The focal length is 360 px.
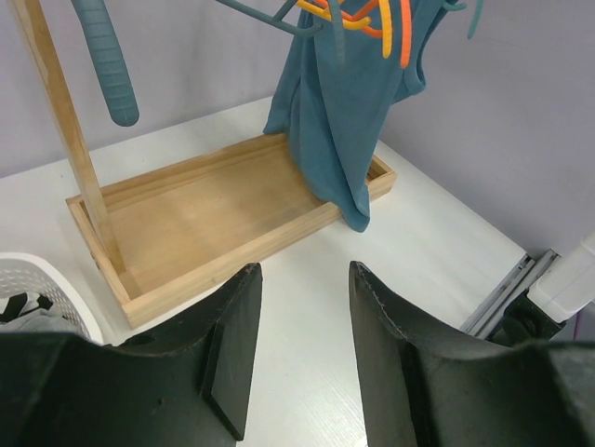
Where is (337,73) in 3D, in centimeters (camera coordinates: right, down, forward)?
(5.4, -23.0, 55.2)

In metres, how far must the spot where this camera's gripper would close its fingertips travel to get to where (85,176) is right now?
0.360

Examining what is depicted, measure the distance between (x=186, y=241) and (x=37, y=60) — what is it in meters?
0.357

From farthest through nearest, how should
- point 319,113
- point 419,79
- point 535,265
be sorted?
point 535,265 > point 319,113 > point 419,79

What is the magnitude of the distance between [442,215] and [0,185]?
33.27 inches

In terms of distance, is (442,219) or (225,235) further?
(442,219)

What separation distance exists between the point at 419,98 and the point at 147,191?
631mm

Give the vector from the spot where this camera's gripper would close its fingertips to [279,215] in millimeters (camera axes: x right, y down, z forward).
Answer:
(-44, -35, 543)

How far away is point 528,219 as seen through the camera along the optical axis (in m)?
0.770

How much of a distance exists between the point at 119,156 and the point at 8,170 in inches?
7.21

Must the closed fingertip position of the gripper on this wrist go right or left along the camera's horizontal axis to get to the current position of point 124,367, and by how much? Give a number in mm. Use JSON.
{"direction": "left", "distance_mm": 23}

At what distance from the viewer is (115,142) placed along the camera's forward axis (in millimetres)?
748

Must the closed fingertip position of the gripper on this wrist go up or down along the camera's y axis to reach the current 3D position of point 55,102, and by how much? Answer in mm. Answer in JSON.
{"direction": "up", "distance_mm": 131}

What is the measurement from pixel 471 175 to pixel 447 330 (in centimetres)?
83.5

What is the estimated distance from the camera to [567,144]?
0.659 meters

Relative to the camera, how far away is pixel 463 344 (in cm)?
7.0

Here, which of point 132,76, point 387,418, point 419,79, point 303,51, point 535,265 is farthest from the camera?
point 535,265

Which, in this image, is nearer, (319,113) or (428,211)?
(319,113)

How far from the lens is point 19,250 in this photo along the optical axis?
55.8 centimetres

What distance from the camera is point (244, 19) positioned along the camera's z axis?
77.1 cm

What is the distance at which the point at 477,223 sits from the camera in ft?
2.576

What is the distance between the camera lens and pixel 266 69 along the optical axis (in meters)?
0.901

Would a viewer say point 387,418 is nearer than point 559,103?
Yes

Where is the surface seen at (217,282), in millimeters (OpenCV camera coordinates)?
(-135, 92, 575)

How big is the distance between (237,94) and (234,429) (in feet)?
2.923

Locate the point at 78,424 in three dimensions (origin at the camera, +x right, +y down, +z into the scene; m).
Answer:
(-0.024, 0.022, 0.039)

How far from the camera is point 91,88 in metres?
0.652
